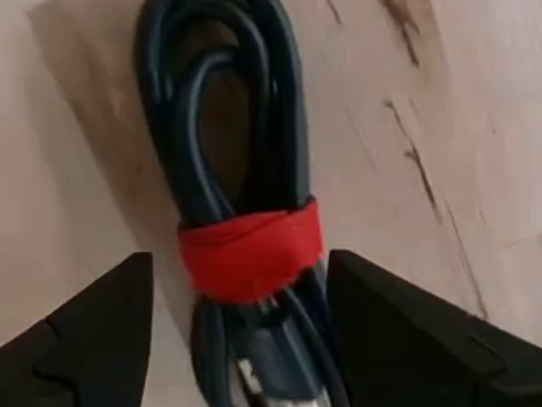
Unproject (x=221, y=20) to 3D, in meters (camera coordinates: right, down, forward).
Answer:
(-0.011, -0.040, 0.111)

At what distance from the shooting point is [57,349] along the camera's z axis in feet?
0.20

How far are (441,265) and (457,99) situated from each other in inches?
1.76

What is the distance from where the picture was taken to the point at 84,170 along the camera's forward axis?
127mm

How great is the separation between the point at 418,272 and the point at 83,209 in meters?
0.09

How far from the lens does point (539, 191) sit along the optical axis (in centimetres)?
14.4

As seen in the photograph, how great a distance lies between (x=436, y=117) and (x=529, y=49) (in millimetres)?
26

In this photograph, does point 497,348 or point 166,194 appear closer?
point 497,348

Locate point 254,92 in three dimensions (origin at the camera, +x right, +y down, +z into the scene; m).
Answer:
(-0.004, -0.025, 0.116)

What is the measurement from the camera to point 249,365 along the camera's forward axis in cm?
13.0

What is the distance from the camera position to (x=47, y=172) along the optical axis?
0.413 feet

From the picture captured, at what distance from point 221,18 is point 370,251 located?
0.237 feet

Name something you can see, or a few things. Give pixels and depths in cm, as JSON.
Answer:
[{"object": "red strap", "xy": [250, 255], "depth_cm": 11.2}]

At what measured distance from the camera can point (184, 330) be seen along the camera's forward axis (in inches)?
5.76

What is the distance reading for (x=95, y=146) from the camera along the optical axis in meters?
0.12

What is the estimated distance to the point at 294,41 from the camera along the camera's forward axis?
11.3cm

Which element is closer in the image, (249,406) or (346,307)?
(346,307)

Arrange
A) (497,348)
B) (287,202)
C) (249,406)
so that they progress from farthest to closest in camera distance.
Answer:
(249,406)
(287,202)
(497,348)
